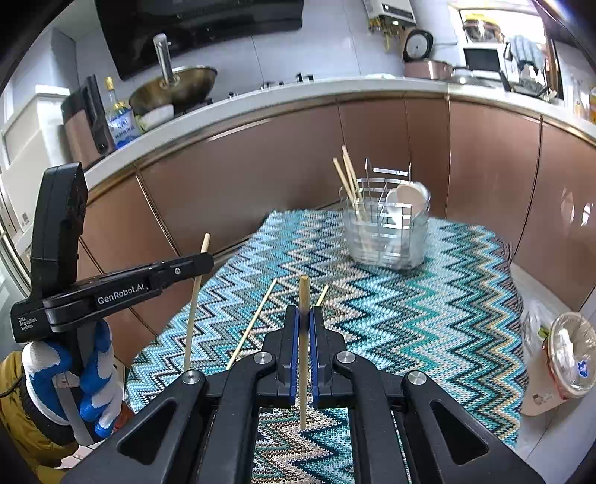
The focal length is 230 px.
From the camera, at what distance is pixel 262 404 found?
0.198ft

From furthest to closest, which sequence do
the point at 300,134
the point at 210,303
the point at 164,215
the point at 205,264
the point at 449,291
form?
the point at 300,134
the point at 164,215
the point at 210,303
the point at 449,291
the point at 205,264

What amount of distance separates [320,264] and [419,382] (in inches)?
15.06

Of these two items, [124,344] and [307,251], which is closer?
[307,251]

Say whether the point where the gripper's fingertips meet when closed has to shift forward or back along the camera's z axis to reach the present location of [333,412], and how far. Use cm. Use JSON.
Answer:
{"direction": "forward", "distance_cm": 9.3}

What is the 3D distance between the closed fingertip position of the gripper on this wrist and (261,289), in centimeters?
30.4

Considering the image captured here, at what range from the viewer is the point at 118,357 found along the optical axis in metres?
0.625

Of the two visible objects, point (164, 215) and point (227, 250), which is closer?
point (164, 215)

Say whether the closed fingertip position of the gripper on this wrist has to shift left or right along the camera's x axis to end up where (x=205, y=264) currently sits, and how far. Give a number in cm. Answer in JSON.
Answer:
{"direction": "left", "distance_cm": 8.5}

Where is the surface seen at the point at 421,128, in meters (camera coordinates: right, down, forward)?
(0.459, -0.488, 0.712)

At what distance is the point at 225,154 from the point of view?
20.01 inches

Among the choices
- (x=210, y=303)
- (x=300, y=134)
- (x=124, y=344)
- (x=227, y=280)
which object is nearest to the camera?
(x=210, y=303)

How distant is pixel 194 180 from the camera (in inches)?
19.92

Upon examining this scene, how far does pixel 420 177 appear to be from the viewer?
0.839m

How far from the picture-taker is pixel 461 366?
217 mm

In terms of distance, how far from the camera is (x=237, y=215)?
60.7 cm

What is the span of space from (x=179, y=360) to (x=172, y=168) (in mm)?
427

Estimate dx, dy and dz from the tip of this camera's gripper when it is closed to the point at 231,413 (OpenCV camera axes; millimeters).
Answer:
(-19, 4, -83)

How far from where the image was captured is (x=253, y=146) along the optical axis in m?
0.528

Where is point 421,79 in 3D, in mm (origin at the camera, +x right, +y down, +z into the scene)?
(451, -661, 598)

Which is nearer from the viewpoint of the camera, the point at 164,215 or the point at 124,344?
the point at 164,215

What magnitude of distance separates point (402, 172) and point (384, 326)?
27.05 inches

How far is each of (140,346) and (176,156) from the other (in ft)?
2.251

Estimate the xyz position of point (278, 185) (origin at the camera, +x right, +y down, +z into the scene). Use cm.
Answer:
(-6.9, -18.9, 61.3)

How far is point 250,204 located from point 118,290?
540mm

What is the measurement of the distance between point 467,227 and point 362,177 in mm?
400

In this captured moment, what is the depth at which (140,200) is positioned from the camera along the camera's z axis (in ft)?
1.504
